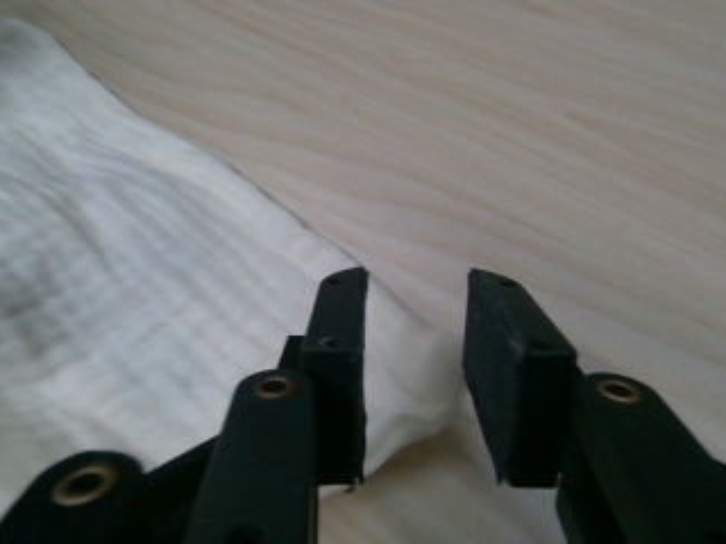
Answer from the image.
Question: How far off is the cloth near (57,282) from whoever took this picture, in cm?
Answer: 16.7 cm.

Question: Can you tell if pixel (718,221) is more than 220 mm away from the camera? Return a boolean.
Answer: False

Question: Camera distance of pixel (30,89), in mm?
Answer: 229 mm.

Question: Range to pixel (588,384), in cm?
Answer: 7.0 cm.

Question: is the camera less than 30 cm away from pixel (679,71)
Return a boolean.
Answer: True

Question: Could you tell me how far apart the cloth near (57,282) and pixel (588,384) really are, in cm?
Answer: 16.7 cm.

